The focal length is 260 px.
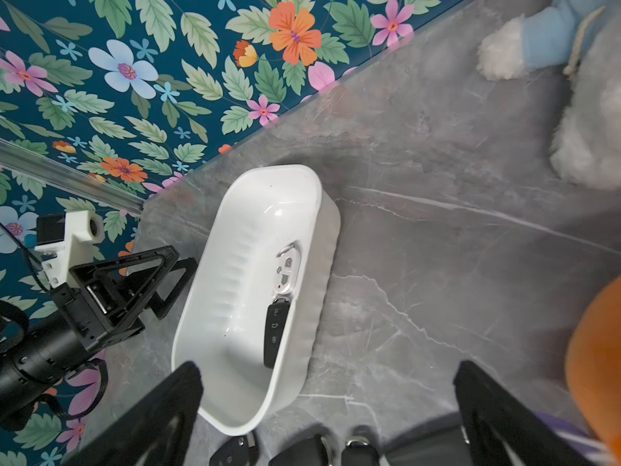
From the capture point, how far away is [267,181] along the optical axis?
0.333m

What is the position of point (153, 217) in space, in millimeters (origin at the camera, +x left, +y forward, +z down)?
(350, 596, -34)

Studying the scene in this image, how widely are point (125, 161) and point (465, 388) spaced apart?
2.280 ft

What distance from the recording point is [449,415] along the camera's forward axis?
19.7 cm

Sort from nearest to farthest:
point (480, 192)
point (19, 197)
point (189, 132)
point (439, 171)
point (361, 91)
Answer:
point (480, 192) → point (439, 171) → point (361, 91) → point (189, 132) → point (19, 197)

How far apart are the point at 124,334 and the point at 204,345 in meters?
0.093

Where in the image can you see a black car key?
[276, 333]

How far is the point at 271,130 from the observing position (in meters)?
0.447

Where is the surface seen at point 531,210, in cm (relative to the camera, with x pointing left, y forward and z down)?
(-17.9, 20.5, -1.7)

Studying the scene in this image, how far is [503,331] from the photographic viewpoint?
0.193 metres

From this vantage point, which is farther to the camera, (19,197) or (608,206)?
(19,197)

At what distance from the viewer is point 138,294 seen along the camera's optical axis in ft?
0.778

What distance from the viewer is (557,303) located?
7.11 inches

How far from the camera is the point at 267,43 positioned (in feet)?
1.242

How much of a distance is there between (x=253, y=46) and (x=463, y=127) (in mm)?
312

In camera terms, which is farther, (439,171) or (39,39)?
(39,39)

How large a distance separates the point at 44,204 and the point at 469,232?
79.5cm

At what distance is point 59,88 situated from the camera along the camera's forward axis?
0.434 m
